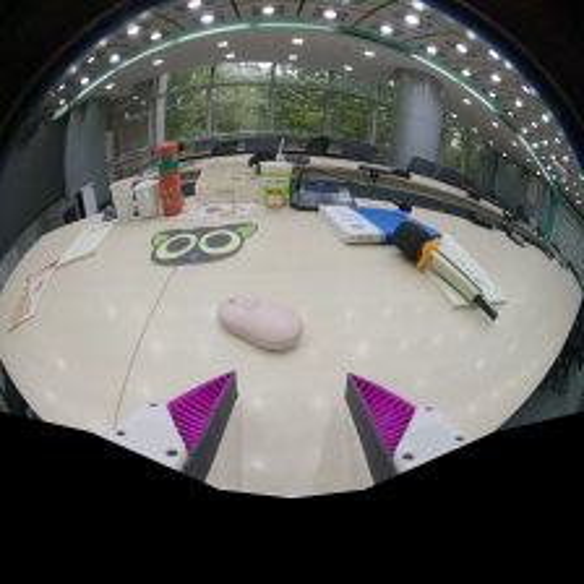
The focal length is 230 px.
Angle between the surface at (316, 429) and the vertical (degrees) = 90
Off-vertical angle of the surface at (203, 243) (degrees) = 90
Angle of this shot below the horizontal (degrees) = 39
